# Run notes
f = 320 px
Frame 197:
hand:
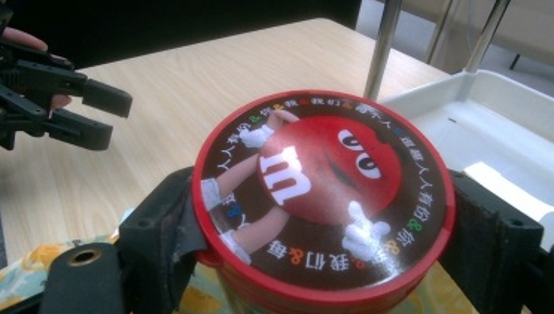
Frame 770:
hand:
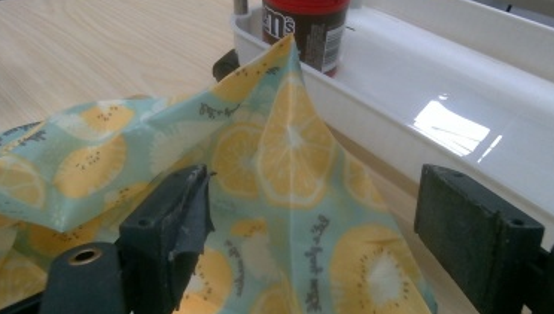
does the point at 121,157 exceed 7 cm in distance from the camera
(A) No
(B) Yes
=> (B)
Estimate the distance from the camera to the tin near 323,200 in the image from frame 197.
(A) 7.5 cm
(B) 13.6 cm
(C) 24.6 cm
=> (A)
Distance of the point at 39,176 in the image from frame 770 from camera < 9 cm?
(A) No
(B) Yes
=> (A)
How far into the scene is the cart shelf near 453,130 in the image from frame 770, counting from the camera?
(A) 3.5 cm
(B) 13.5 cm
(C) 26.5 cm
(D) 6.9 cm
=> (C)
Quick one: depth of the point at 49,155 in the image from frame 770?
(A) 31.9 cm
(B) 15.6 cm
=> (B)
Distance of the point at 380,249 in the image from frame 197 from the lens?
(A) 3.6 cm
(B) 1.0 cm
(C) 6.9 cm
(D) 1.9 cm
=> (C)
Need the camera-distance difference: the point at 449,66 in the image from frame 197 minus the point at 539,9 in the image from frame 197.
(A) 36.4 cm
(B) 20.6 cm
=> (A)
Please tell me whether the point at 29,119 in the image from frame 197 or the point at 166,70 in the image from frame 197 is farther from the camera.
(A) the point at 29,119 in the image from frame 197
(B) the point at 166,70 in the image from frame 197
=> (B)
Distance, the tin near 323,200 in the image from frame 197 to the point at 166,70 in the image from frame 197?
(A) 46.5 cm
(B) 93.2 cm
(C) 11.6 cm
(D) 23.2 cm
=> (A)
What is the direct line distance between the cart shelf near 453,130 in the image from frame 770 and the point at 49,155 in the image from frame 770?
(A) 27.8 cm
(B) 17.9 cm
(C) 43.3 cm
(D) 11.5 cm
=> (A)
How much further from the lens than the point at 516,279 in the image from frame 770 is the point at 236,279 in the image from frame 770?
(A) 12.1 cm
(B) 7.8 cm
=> (A)
